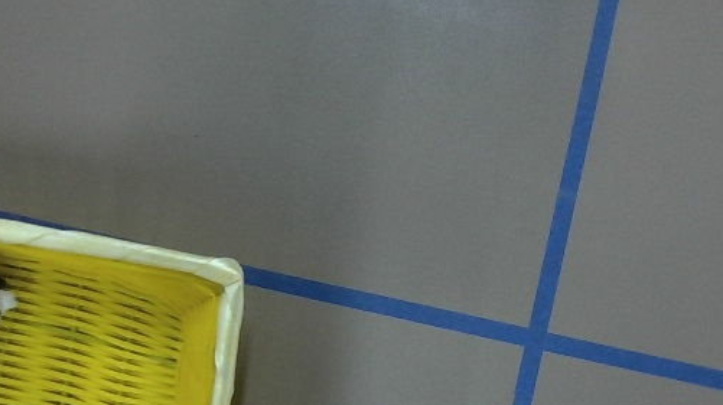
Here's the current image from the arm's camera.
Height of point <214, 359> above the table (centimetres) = 7.4
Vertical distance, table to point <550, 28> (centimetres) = 0.0
